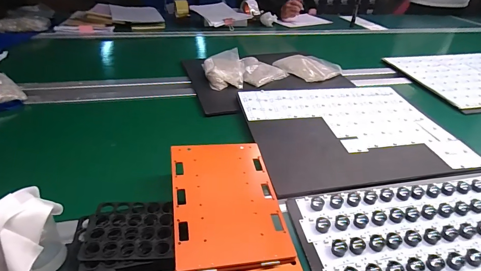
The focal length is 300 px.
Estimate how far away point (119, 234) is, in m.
0.441
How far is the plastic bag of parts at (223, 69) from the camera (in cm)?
92.3
